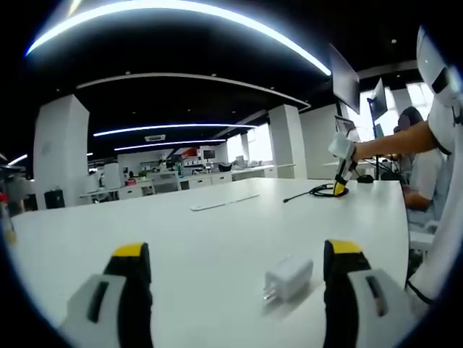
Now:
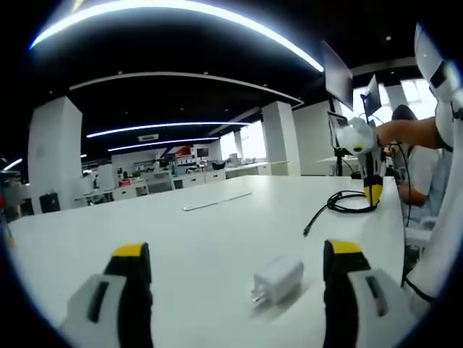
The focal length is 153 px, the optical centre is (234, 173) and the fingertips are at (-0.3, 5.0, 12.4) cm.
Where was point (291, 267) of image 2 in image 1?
[302, 266]
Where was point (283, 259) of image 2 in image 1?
[294, 259]
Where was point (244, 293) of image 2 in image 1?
[255, 292]
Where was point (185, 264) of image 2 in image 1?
[192, 263]
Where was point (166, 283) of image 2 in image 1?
[168, 282]
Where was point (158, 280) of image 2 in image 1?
[160, 279]
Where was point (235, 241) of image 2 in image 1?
[244, 241]
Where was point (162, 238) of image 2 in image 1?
[167, 236]
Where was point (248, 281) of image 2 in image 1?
[258, 280]
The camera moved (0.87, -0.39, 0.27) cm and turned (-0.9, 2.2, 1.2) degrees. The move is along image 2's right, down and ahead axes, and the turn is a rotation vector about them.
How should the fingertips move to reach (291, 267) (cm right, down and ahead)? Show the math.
Match in image 1: (302, 266)
Lens distortion: too large to triangulate
Depth ~ 12.0 cm
Right of the camera ~ 5.5 cm
Down from the camera ~ 9.1 cm
Offset = (right, down, depth) - fingertips = (5.5, 9.1, 12.0) - (-0.3, 5.0, 12.4) = (5.8, 4.1, -0.4) cm
Between the fingers? no
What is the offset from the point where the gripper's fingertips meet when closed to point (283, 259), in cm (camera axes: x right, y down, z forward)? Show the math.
Match in image 1: (294, 259)
Lens distortion: too large to triangulate
Depth ~ 13.5 cm
Right of the camera ~ 5.2 cm
Down from the camera ~ 9.0 cm
Offset = (right, down, depth) - fingertips = (5.2, 9.0, 13.5) - (-0.3, 5.0, 12.4) = (5.5, 4.0, 1.1) cm
Between the fingers? no
